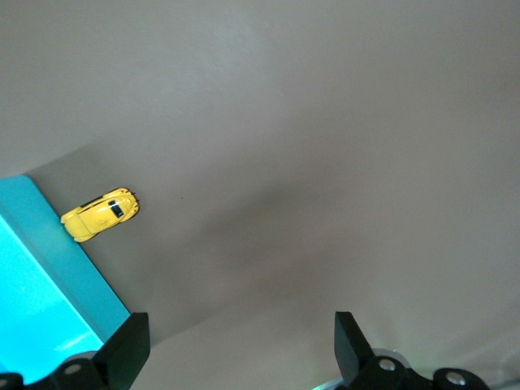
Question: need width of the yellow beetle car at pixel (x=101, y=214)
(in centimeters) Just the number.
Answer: 4.3

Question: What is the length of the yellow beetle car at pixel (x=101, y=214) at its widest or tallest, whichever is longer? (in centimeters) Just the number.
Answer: 10.8

